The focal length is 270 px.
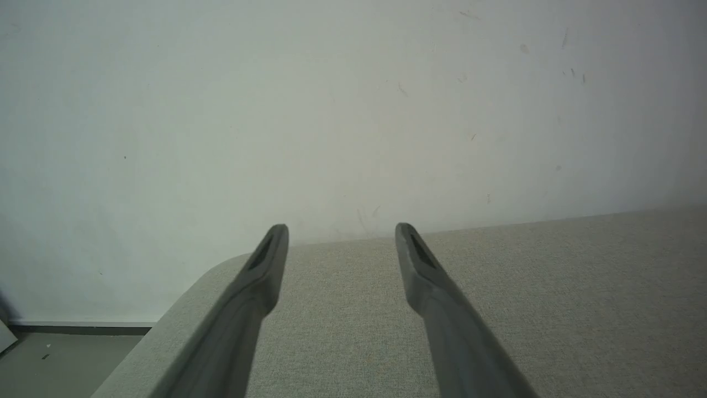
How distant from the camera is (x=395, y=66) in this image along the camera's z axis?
0.456 metres

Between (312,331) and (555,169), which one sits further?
(555,169)

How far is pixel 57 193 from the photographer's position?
2.127ft

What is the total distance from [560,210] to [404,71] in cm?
40.6

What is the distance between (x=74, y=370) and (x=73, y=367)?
1.6cm

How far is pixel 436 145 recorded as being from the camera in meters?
0.500

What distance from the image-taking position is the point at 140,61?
501mm

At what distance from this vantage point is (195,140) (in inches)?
21.79

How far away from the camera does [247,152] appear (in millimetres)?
551

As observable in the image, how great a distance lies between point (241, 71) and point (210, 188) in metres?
0.261

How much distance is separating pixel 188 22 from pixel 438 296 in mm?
600

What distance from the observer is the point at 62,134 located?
1.905ft

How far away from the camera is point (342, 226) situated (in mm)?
596

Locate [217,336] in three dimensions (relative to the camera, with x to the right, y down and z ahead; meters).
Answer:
(-0.031, 0.034, 0.062)

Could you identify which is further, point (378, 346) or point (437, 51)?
point (437, 51)

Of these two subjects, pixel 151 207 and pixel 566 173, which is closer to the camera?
pixel 566 173

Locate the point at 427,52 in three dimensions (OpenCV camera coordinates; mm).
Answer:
(128, -228, 441)
